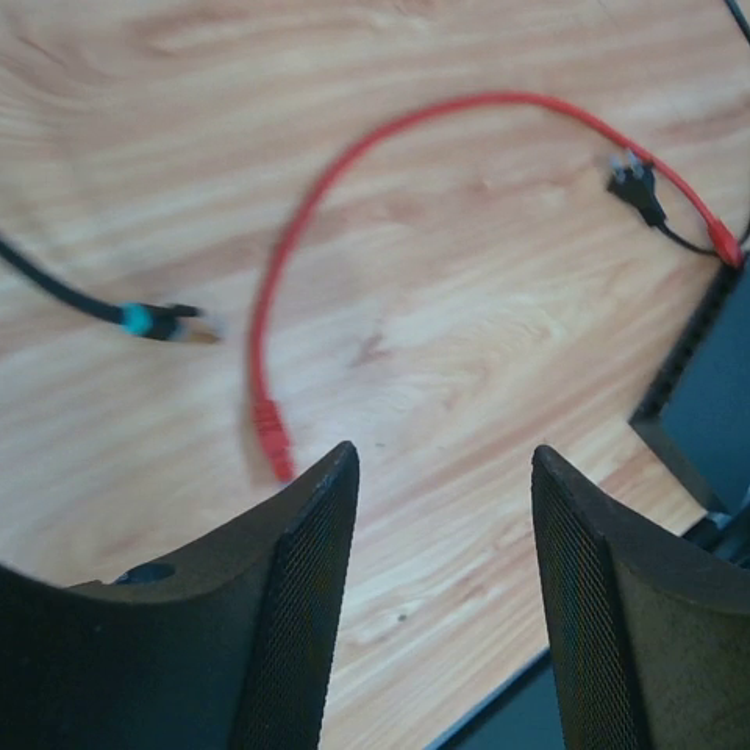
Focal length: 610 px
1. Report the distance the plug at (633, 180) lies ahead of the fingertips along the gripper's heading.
10.1 inches.
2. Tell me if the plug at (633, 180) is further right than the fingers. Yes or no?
Yes.
